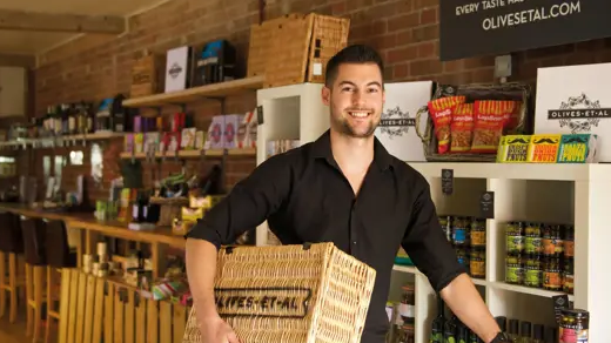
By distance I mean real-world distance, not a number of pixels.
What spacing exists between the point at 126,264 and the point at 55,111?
3417 mm

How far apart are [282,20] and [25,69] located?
661 cm

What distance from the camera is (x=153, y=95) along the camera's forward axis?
5774 mm

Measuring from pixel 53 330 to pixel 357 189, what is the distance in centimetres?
581

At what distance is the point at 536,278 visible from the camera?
2.66 meters

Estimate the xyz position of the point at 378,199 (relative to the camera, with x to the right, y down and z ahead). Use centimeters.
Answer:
(20, 7, 216)

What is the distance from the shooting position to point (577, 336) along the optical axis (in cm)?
236

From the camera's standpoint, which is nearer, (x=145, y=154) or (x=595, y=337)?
(x=595, y=337)

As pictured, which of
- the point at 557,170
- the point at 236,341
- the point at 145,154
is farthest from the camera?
the point at 145,154

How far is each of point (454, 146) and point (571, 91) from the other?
50 cm

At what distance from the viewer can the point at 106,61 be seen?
24.6ft

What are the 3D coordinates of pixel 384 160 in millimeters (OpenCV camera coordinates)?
(220, -31, 2214)

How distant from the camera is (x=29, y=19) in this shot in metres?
6.91

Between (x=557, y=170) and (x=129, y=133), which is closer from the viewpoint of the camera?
(x=557, y=170)

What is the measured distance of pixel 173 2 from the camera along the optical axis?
6.19 m

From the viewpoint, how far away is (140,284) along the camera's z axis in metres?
5.05

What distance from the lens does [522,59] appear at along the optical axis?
3.30m

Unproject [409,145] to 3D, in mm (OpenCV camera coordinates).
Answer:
(442, -112, 3396)

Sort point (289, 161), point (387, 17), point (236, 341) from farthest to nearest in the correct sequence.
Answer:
point (387, 17)
point (289, 161)
point (236, 341)

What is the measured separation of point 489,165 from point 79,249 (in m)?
4.22

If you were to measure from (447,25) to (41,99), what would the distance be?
7097 mm

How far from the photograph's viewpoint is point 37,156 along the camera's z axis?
9.76m

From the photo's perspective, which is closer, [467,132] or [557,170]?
[557,170]
